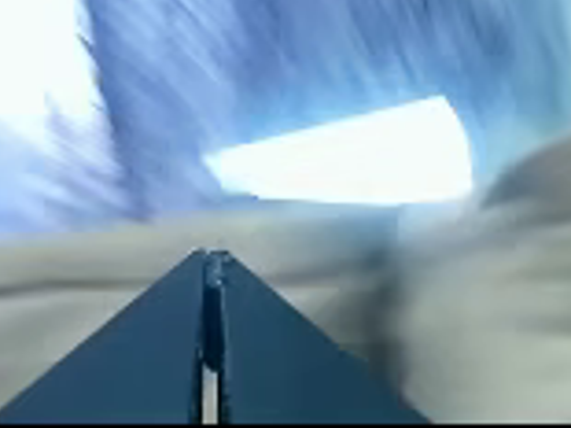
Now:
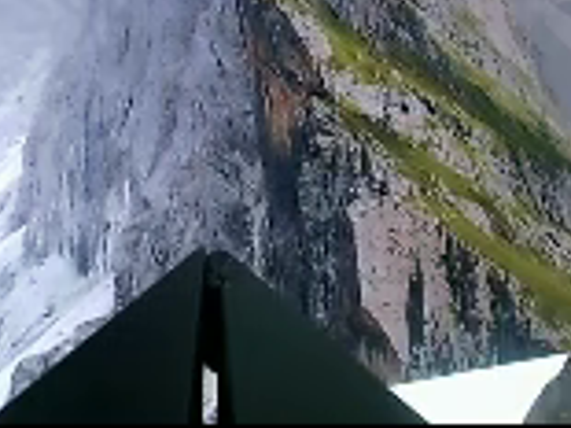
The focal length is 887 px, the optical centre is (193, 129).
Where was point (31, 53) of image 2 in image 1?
out of view
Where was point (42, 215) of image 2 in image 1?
out of view
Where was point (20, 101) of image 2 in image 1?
out of view
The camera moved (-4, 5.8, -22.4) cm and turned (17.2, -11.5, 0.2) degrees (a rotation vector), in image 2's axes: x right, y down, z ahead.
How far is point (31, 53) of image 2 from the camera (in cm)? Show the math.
Same point in image 1: out of view, so can't triangulate
Depth ≈ 52.7 cm
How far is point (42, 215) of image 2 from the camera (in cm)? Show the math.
Same point in image 1: out of view, so can't triangulate
Depth ≈ 50.4 cm
